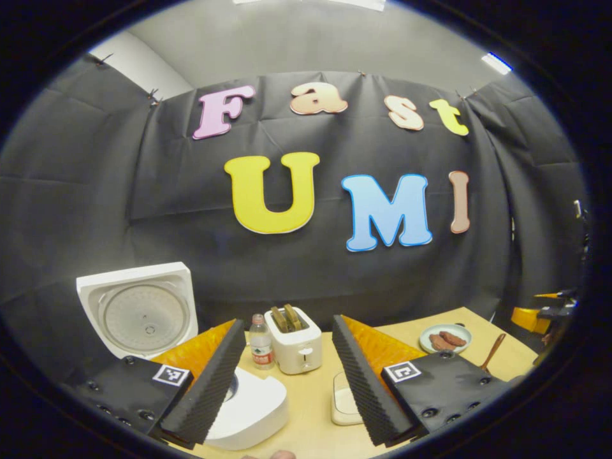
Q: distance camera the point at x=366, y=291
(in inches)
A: 30.5
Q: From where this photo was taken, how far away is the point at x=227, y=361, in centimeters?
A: 8.9
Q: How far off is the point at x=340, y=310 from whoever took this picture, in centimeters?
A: 78.0
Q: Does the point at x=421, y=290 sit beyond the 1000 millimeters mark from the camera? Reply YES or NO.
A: NO
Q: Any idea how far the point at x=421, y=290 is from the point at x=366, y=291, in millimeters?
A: 272
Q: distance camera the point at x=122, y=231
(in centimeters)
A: 61.3
